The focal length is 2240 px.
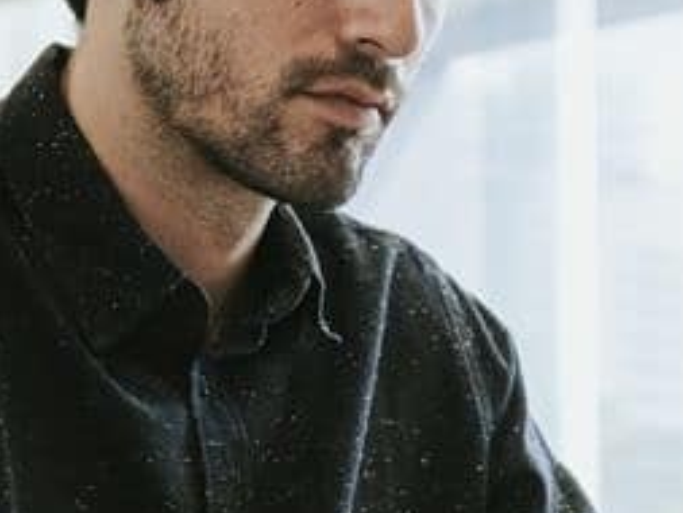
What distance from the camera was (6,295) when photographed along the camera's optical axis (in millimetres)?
1392

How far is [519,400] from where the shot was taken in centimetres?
166

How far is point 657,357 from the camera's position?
18.7ft

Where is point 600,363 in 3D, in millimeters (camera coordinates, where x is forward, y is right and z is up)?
(5802, 668, -275)

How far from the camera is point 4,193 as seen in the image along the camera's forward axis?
4.76ft

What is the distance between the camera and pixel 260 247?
1554 mm

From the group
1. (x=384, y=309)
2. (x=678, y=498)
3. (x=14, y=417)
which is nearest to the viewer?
(x=14, y=417)

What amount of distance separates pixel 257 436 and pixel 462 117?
15.4 ft

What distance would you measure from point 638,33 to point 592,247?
574mm

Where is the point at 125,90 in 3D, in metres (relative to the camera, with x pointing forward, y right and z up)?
(1.52, -0.15, 0.11)

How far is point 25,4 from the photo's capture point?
6.67m

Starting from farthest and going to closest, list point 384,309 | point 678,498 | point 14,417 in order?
point 678,498 > point 384,309 > point 14,417

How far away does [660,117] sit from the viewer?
18.9 ft

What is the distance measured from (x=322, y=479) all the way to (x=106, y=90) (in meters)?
0.31

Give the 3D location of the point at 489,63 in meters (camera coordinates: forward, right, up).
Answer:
(6.14, 0.41, 0.53)

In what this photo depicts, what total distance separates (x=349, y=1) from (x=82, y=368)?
29 centimetres

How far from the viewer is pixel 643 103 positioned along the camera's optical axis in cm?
579

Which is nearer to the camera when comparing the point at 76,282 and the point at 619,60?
the point at 76,282

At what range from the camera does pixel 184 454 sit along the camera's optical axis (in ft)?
4.65

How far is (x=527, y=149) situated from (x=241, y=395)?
4564mm

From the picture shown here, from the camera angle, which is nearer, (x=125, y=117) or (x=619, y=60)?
(x=125, y=117)

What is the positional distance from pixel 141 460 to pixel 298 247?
23 cm

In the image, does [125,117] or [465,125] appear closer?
[125,117]
